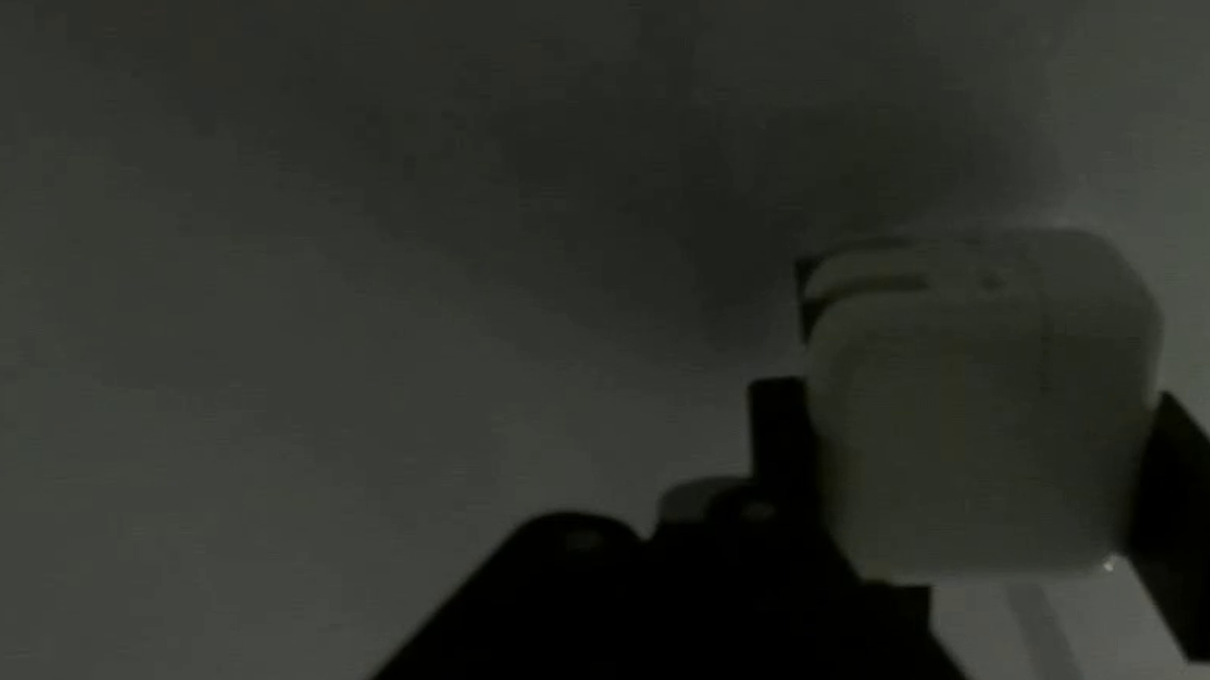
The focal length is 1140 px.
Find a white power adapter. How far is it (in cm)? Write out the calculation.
Pixel: (984, 337)
Edges: (811, 414), (1154, 396)
Apparent size = √((1154 - 811)² + (414 - 396)²) = 343 px
True size ≈ 4.3 cm
Distance = focal length · true size / apparent size = 1140 · 4.3 / 343 = 14.3 cm
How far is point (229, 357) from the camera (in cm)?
16.0
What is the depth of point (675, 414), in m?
0.183
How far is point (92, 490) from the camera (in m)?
0.171
